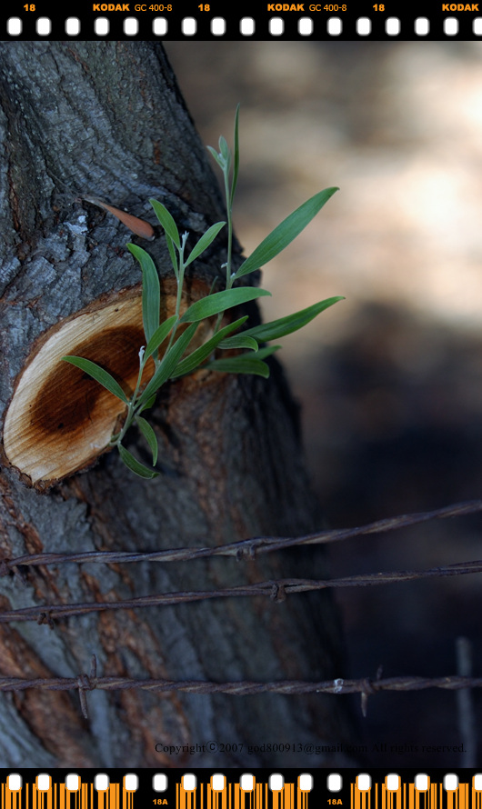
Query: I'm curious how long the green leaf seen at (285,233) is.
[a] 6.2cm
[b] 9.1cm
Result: [a] 6.2cm
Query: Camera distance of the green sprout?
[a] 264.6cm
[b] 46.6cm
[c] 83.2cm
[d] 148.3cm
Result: [b] 46.6cm
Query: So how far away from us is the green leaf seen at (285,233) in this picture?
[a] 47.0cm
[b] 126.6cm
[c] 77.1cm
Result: [a] 47.0cm
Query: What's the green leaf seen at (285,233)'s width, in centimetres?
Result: 0.9cm.
